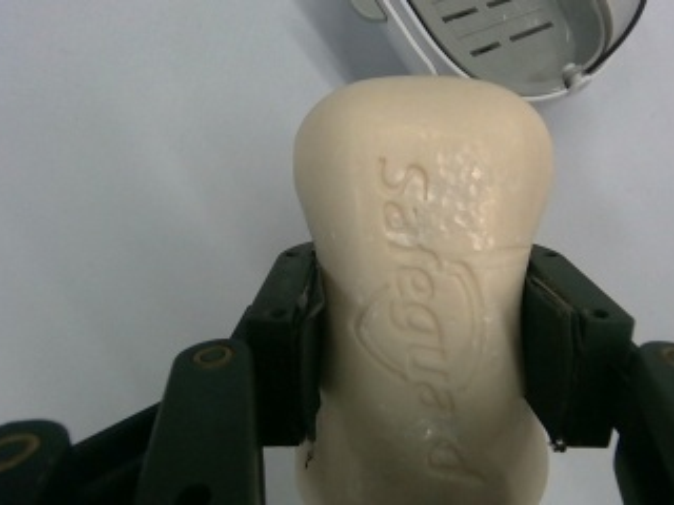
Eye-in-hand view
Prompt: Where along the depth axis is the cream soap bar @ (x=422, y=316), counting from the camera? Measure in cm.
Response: Close to 7.7 cm.

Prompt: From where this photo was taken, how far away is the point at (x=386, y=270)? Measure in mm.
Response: Roughly 78 mm from the viewpoint.

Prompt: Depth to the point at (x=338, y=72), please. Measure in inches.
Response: 8.0 in from the camera.

